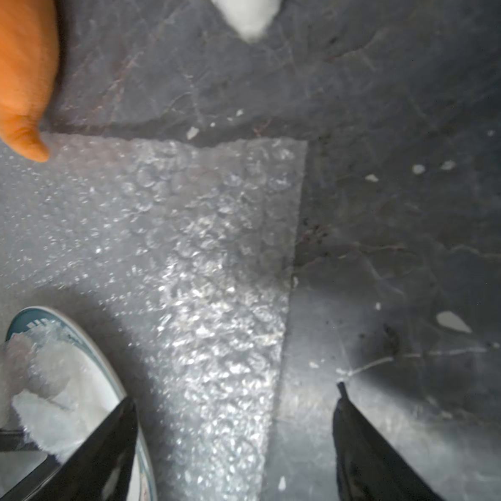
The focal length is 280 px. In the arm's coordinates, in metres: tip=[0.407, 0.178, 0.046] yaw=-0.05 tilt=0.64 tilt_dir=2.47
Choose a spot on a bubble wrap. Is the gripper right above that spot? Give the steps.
Bubble wrap: pixel (142, 235)
Where the gripper would land: (285, 363)
Gap right in the picture ≈ -0.088 m
Gap up in the picture ≈ 0.050 m
Picture right, in the arm's axes = (cos(yaw), sin(yaw)) = (cos(-0.05), sin(-0.05)) = (0.999, -0.050)
Picture up, in the arm's axes = (-sin(yaw), cos(yaw)) = (0.050, 0.999)
Move = gap right × picture right + gap up × picture up = -0.088 × (0.999, -0.050) + 0.050 × (0.050, 0.999) = (-0.085, 0.054) m
Target = tip + move = (0.407, 0.178) + (-0.085, 0.054) = (0.322, 0.232) m
Distance to move = √((-0.085)² + 0.054²) = 0.101 m
Lined up (within 0.02 m)? 0.101 ≥ 0.02, so no
